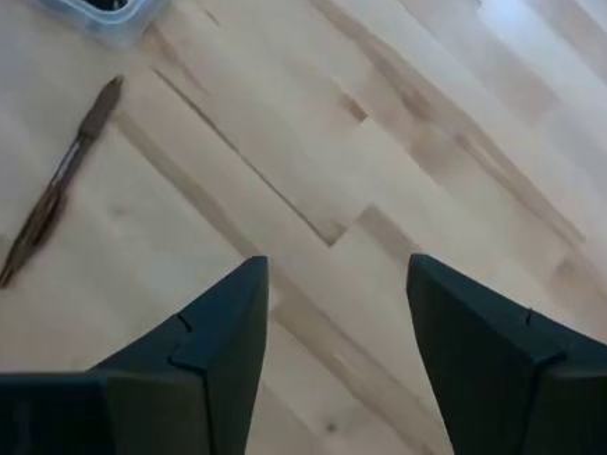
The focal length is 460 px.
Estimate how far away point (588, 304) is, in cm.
32.1
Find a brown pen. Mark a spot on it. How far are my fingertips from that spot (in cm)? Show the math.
Where the fingertips would meet: at (348, 281), depth ~ 10.9 cm
Brown pen: at (57, 184), depth ~ 26.9 cm
Forward = object depth - fingertip depth = 26.9 - 10.9 = 16.0 cm
Right of the fingertips ~ -15.8 cm
Down from the fingertips ~ -3.0 cm
Distance = sqrt(forward**2 + right**2 + down**2) = sqrt(16.0**2 + (-15.8)**2 + (-3.0)**2) = 22.7 cm
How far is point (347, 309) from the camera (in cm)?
28.7
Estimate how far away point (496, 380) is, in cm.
6.9
